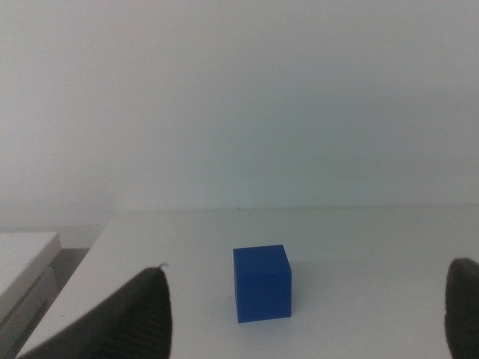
the blue cube seen at (260,263) width (real) = 50 mm
the blue cube seen at (260,263) depth value = 420 mm
